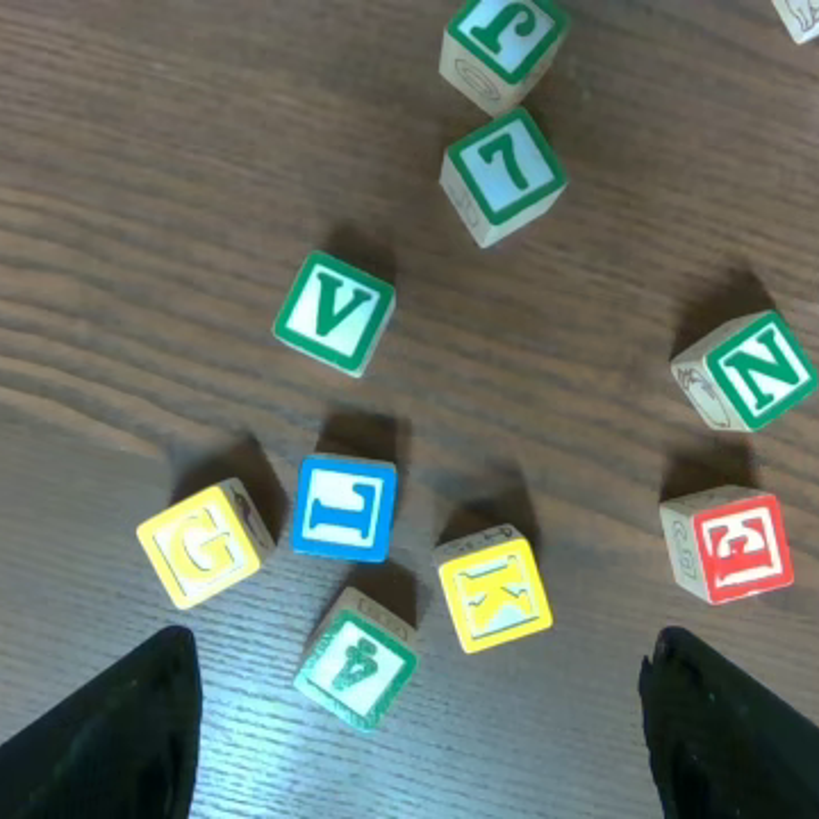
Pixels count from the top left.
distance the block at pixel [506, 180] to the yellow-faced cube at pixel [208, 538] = 14.7 centimeters.
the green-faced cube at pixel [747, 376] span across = 3.8 centimeters.
